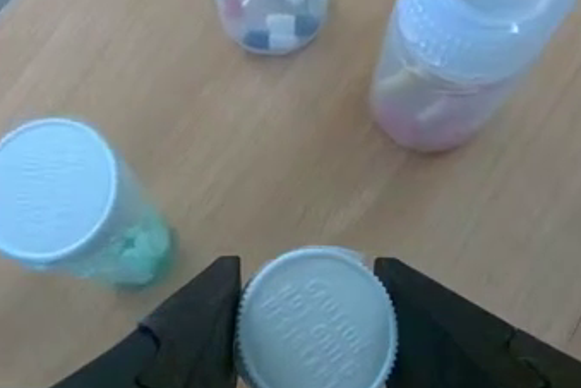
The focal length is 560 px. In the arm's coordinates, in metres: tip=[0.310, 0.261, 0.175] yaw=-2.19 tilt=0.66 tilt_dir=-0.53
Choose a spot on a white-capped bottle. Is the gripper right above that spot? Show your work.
White-capped bottle: at (312, 330)
Where the gripper would land: (317, 285)
Gap right in the image ≈ -0.001 m
Gap up in the image ≈ -0.011 m
Image right, in the arm's axes = (cos(yaw), sin(yaw)) = (cos(-2.19), sin(-2.19)) = (-0.580, -0.814)
Image up, in the arm's axes = (-sin(yaw), cos(yaw)) = (0.814, -0.580)
Move = gap right * image right + gap up * image up = -0.001 * (-0.580, -0.814) + (-0.011) * (0.814, -0.580) = (-0.008, 0.007) m
Goal = tip + move = (0.310, 0.261) + (-0.008, 0.007) = (0.302, 0.268) m
Length of the move = sqrt((-0.008)^2 + 0.007^2) = 0.011 m
Lined up (within 0.02 m)? 0.011 < 0.02, so yes
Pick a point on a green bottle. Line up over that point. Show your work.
Green bottle: at (65, 210)
Where the gripper would land: (317, 285)
Gap right in the image ≈ -0.044 m
Gap up in the image ≈ 0.010 m
Image right, in the arm's axes = (cos(yaw), sin(yaw)) = (cos(-2.19), sin(-2.19)) = (-0.580, -0.814)
Image up, in the arm's axes = (-sin(yaw), cos(yaw)) = (0.814, -0.580)
Move = gap right * image right + gap up * image up = -0.044 * (-0.580, -0.814) + 0.010 * (0.814, -0.580) = (0.034, 0.030) m
Goal = tip + move = (0.310, 0.261) + (0.034, 0.030) = (0.344, 0.291) m
Length of the move = sqrt(0.034^2 + 0.030^2) = 0.045 m
Lined up before the move (within 0.02 m)? 0.045 >= 0.02, so no
